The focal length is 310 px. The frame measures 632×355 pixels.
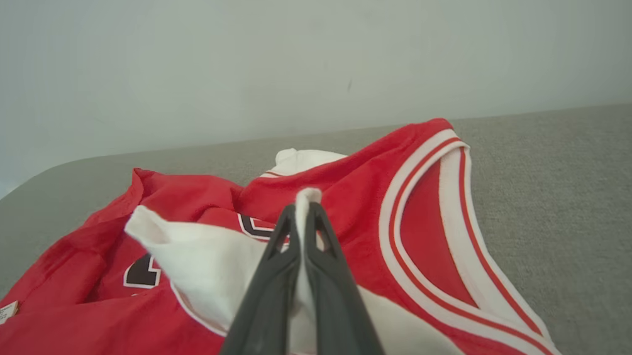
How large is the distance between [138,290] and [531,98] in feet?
1.694

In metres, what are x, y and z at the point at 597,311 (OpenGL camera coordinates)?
(0.145, -0.069, -0.152)

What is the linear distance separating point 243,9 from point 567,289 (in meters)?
0.476

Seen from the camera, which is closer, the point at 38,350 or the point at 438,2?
the point at 38,350

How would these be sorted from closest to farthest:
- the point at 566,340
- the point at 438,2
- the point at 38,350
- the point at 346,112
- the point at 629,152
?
the point at 566,340
the point at 38,350
the point at 629,152
the point at 438,2
the point at 346,112

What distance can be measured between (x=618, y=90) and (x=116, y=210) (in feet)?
2.005

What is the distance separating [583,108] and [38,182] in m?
0.748

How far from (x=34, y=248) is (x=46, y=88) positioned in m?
0.495

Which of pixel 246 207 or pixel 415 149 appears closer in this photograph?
pixel 415 149

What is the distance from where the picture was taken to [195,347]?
0.572 ft

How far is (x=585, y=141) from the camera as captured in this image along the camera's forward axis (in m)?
0.255

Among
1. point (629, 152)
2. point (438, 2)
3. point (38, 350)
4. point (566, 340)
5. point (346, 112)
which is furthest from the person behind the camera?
point (346, 112)

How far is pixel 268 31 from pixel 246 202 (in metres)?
0.304

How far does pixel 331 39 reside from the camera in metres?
0.441

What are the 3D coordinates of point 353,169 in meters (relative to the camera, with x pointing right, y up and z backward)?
(0.029, 0.006, -0.235)

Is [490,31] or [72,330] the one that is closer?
[72,330]

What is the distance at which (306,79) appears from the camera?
48.7 cm

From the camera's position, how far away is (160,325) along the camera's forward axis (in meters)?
0.185

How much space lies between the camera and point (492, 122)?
12.33 inches

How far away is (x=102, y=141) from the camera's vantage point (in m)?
0.691

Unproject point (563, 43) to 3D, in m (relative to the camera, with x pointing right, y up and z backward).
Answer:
(0.310, 0.169, -0.376)

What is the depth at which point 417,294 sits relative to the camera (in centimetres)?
17.6

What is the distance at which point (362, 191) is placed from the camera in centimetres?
22.2
